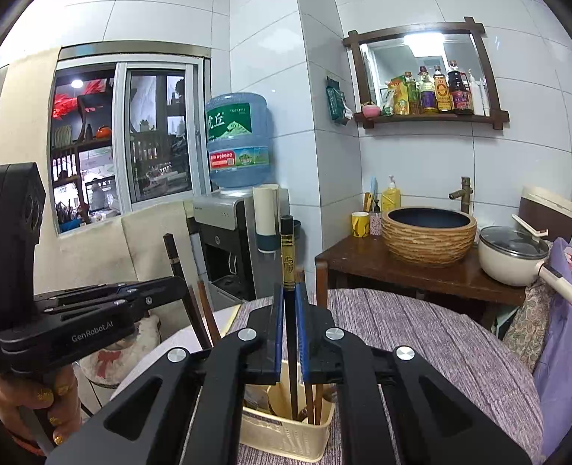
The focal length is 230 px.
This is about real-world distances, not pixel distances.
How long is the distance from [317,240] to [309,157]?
32.8 cm

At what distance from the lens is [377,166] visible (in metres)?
1.042

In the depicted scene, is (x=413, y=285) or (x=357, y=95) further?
(x=357, y=95)

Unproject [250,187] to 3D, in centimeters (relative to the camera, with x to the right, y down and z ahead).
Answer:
(-14.0, -17.8, 88.2)

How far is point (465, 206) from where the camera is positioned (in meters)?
0.729

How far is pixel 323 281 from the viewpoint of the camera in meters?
0.150

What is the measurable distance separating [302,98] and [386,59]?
1.812 feet

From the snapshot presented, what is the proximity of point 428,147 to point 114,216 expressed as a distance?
1390mm

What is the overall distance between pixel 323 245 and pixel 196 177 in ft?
2.165

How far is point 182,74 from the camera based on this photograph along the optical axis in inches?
33.07

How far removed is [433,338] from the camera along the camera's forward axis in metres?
0.361

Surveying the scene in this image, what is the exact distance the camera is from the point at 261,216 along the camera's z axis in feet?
2.544

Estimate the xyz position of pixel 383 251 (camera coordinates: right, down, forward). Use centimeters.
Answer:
(37.3, 7.3, 82.5)

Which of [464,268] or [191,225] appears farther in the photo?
[191,225]

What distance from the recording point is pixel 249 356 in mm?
71

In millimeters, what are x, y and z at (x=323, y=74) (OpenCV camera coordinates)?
(158, -663, 788)

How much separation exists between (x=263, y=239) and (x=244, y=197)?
6.34 inches

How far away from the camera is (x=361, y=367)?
0.197ft

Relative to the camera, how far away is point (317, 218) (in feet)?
2.917

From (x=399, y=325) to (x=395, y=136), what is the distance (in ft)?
2.870

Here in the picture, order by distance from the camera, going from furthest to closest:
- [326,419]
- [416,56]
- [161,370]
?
[416,56] > [326,419] > [161,370]

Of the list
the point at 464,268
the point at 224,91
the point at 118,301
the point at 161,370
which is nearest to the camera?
the point at 161,370

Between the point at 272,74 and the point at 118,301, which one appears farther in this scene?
the point at 272,74
